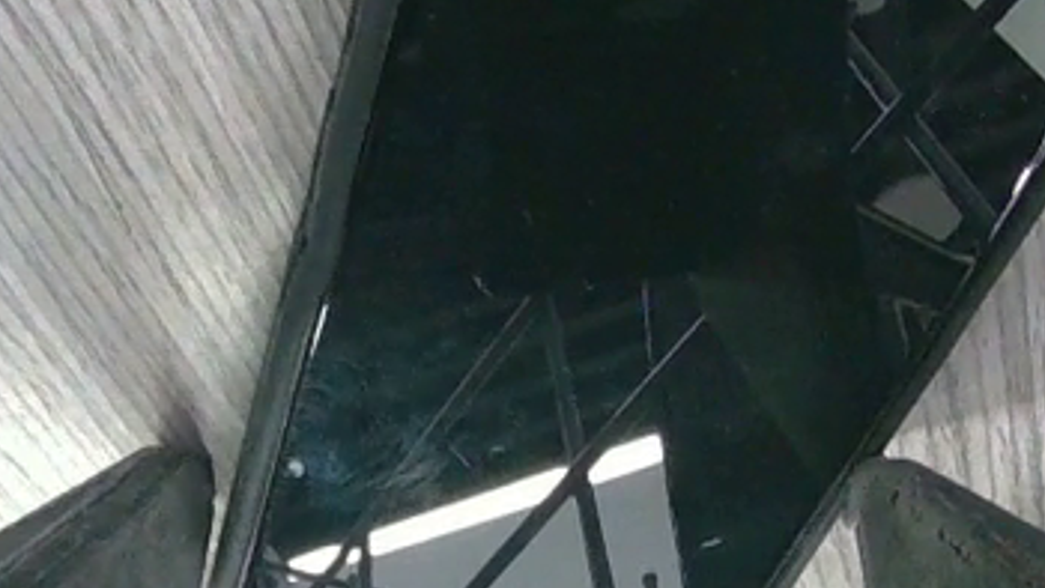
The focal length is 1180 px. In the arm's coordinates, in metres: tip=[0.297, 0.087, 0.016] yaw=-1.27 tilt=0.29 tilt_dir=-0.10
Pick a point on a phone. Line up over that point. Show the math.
Phone: at (753, 10)
Where the gripper would land: (528, 481)
Error right in the image ≈ 0.021 m
Error up in the image ≈ 0.063 m
Image right, in the arm's axes = (cos(yaw), sin(yaw)) = (cos(-1.27), sin(-1.27)) = (0.296, -0.955)
Image up, in the arm's axes = (-sin(yaw), cos(yaw)) = (0.955, 0.296)
Move = error right · image right + error up · image up = 0.021 · (0.296, -0.955) + 0.063 · (0.955, 0.296) = (0.066, -0.001) m
New position = tip + move = (0.297, 0.087) + (0.066, -0.001) = (0.363, 0.086) m
Length of the move = √(0.066² + (-0.001)²) = 0.066 m
Lined up already (within 0.02 m)? 0.066 ≥ 0.02, so no
